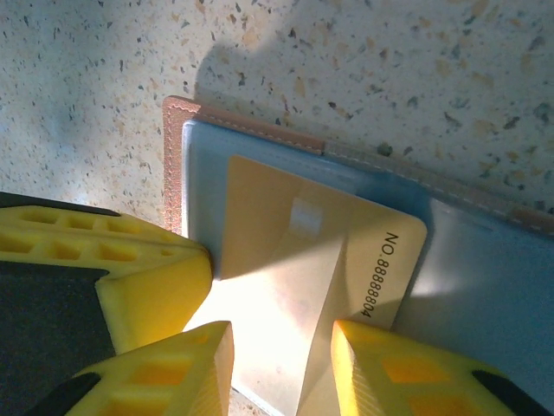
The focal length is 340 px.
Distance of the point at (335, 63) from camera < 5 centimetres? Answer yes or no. No
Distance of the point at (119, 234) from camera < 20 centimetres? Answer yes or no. Yes
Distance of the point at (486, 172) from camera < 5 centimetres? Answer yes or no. No
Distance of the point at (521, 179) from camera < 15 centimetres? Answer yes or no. Yes
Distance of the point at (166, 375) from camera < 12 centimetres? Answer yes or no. Yes
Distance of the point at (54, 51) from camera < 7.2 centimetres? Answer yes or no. No
